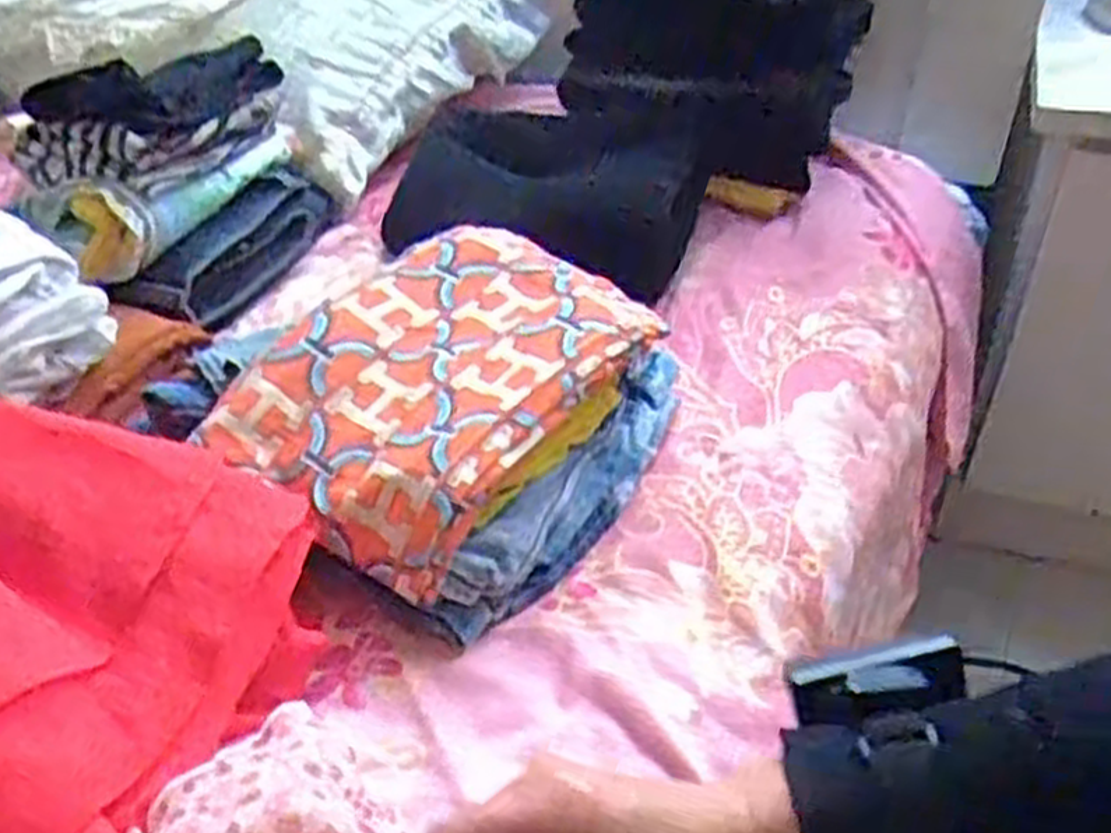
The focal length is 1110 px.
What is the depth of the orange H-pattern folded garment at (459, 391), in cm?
68.6
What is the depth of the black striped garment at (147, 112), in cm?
81.0
